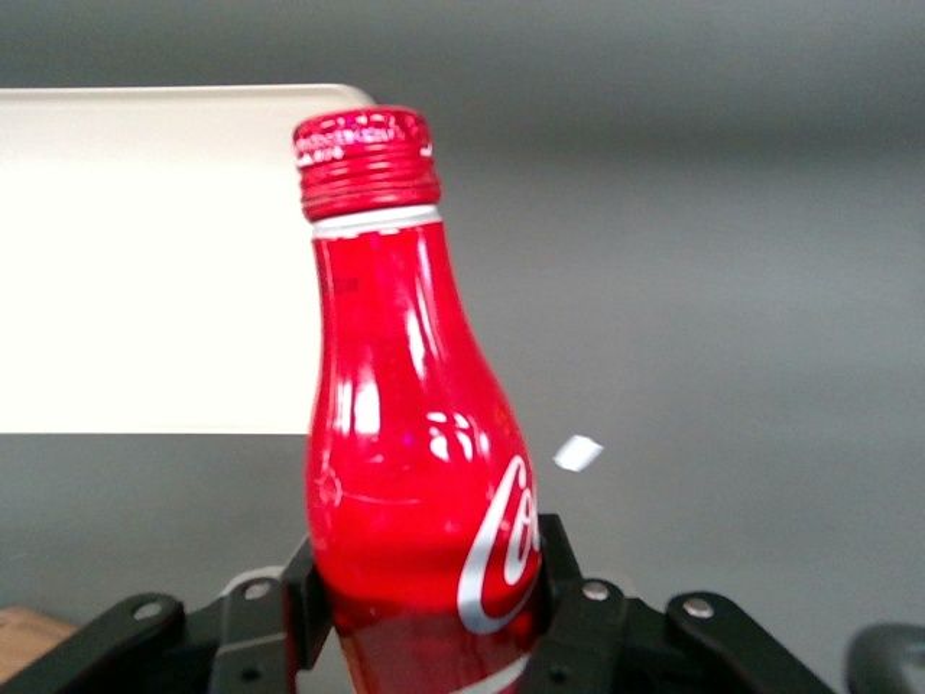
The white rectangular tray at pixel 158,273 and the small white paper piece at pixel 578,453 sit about 36.1 centimeters from each other.
